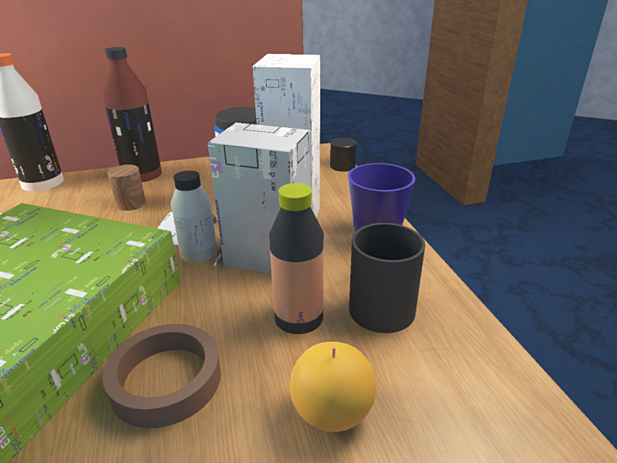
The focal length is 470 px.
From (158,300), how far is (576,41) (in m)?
2.285

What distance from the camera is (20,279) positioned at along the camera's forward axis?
443 millimetres

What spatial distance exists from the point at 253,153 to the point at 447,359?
0.925 feet

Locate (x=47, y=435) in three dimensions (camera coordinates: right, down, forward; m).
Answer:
(-0.213, 0.167, 0.380)

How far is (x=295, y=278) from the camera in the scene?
43.9 centimetres

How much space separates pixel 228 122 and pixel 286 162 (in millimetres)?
220

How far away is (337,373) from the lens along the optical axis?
0.352 meters

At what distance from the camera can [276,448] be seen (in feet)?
1.207

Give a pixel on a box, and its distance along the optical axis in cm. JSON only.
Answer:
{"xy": [254, 187], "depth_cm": 50.6}

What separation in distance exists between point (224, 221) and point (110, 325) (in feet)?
0.551

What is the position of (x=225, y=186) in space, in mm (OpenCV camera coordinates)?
(-92, -50, 518)

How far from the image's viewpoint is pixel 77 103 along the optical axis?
1.058 m

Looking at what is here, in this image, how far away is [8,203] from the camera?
2.398 ft

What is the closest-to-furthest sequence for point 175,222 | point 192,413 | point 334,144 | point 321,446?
1. point 321,446
2. point 192,413
3. point 175,222
4. point 334,144

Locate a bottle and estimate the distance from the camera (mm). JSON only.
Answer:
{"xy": [297, 261], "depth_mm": 429}

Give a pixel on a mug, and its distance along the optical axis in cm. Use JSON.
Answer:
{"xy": [385, 281], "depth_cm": 44.2}

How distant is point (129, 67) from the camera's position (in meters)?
0.723

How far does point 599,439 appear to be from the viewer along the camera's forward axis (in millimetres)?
371

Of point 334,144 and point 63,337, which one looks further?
point 334,144

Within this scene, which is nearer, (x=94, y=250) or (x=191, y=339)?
(x=191, y=339)
